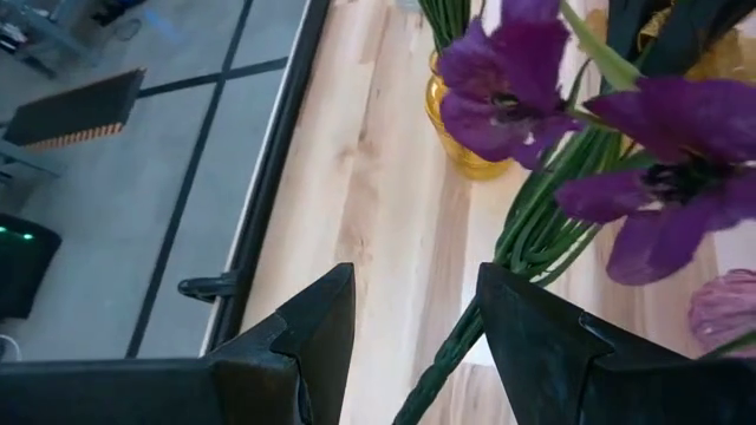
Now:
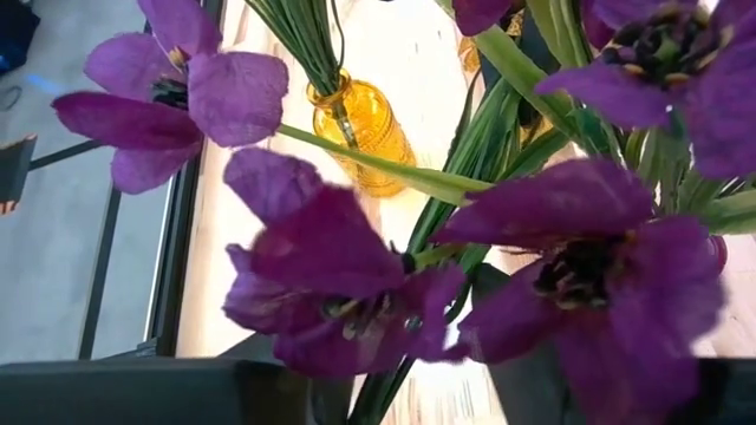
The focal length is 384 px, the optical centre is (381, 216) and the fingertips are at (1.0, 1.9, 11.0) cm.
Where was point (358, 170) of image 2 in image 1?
[458, 148]
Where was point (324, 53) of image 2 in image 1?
[461, 19]
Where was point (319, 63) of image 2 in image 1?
[454, 28]
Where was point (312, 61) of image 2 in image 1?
[446, 27]
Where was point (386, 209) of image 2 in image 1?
[477, 193]
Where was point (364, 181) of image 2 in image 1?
[461, 160]
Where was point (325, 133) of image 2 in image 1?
[436, 104]
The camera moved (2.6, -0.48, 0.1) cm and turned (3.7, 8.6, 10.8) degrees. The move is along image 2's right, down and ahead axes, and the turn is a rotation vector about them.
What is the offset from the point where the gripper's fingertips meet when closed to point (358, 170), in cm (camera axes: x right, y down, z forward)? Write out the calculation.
Same point in image 1: (458, 148)
Lens distortion: small
Corrected for the turn = (458, 148) rotated by (-3.7, -8.6, -10.8) degrees = (388, 167)
Shift in x = 388 - 358 = 30 px
Pixels from centre = 388 - 381 = 7 px
Depth = (focal length * move right - pixels from centre * move ahead) / shift = (384 * 2.6 - 7 * 0.1) / 30 = (998.4 - 0.7) / 30 = 997.7 / 30 = 33.3 cm
Right of the camera = (x - centre x) * depth / focal length = (358 - 381) * 33.3 / 384 = -2.0 cm
Down from the camera = (y - centre y) * depth / focal length = (170 - 216) * 33.3 / 384 = -4.0 cm
From the fingertips = (right, down, depth) - fingertips = (-2.0, -4.0, 33.3) - (1.0, 1.9, 11.0) = (-3.0, -5.9, 22.3) cm
Between the fingers? no
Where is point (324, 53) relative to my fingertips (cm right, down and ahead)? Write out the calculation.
Same point in image 1: (461, 19)
Lens distortion: small
Corrected for the turn = (461, 19) rotated by (-3.7, -8.6, -10.8) degrees = (367, 46)
Shift in x = 367 - 324 = 43 px
Pixels from centre = 367 - 381 = -14 px
Depth = (focal length * move right - pixels from centre * move ahead) / shift = (384 * 2.6 - (-14) * 0.1) / 43 = (998.4 - (-1.4)) / 43 = 999.8 / 43 = 23.3 cm
Right of the camera = (x - centre x) * depth / focal length = (324 - 381) * 23.3 / 384 = -3.5 cm
Down from the camera = (y - centre y) * depth / focal length = (53 - 216) * 23.3 / 384 = -9.9 cm
From the fingertips = (right, down, depth) - fingertips = (-3.5, -9.9, 23.3) - (1.0, 1.9, 11.0) = (-4.5, -11.8, 12.3) cm
Between the fingers? no
